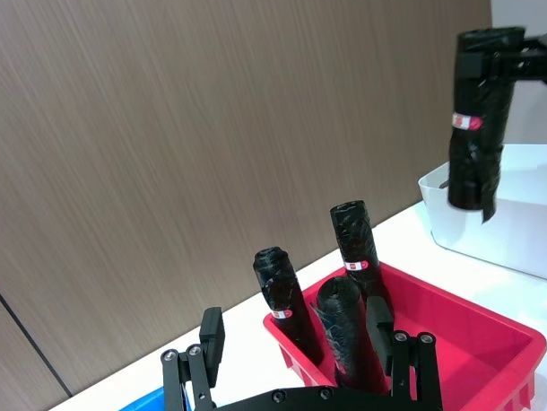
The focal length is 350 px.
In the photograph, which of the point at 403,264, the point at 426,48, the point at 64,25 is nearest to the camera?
the point at 64,25

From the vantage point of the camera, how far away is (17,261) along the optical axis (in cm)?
46.4

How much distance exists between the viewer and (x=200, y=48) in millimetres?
510

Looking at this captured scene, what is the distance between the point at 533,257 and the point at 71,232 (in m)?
0.615

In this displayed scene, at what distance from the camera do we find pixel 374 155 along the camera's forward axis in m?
0.684

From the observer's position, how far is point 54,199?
469 millimetres

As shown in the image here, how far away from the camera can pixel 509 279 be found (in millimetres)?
480

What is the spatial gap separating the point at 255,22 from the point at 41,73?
0.987 ft

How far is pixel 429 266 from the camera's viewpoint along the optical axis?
0.560 m

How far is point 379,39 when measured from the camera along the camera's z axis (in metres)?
0.634

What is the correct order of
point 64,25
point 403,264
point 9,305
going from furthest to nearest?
point 403,264 → point 9,305 → point 64,25

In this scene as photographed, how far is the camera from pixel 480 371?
36.7 centimetres

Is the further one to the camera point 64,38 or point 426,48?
point 426,48

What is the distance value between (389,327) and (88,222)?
0.451 meters

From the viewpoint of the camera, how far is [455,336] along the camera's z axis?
0.397m

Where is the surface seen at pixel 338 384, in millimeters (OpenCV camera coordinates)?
(62, 171, 338)

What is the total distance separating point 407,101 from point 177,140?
45.4cm

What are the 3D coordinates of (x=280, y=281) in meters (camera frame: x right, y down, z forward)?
(0.008, 0.084, 0.393)

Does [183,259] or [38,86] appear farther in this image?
[183,259]

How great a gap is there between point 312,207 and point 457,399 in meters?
0.370

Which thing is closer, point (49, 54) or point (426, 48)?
point (49, 54)

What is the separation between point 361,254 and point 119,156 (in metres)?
0.354

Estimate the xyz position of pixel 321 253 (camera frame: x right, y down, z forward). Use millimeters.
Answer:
(92, 92, 680)
